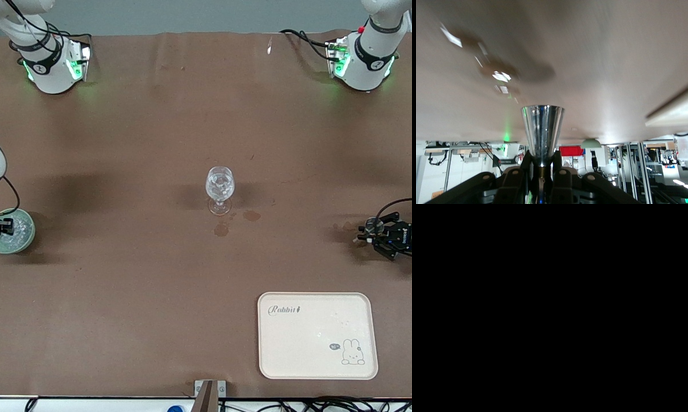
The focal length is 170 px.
3D distance between the metal cup seen at 542,130 and the spot at 675,96 (inches):
7.8
3D distance between the spot at 434,24 and the spot at 435,11 (inches):
0.4
3D distance between the spot at 436,21 and the spot at 482,190 (inches):
4.0
3D distance between the spot at 538,50 and the spot at 623,67 (inches):
2.8
the metal cup seen at 542,130 distance to camera (inches):
5.2
